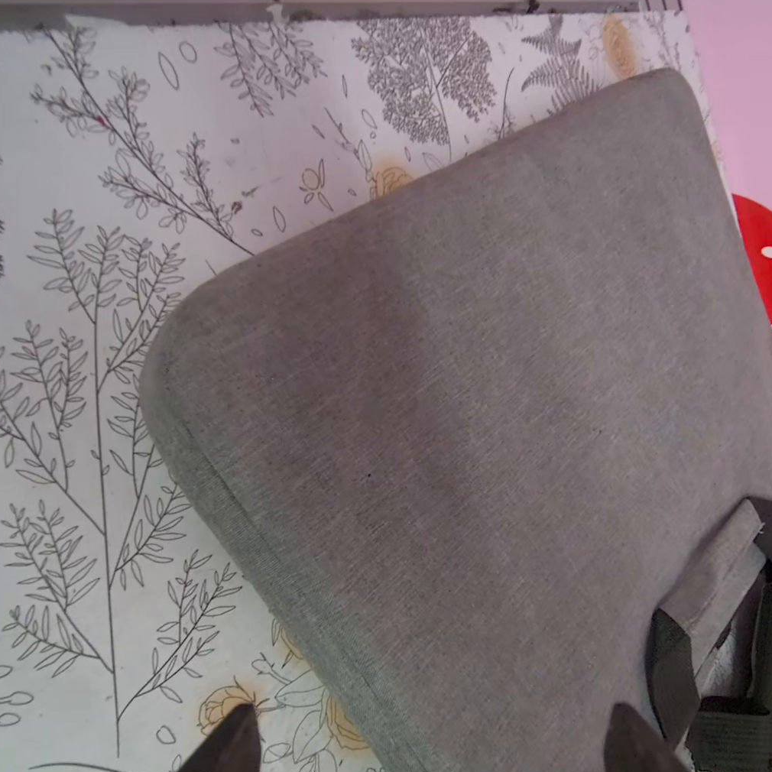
the grey fabric at pixel (468, 407) distance (gripper tips):
11.6 cm
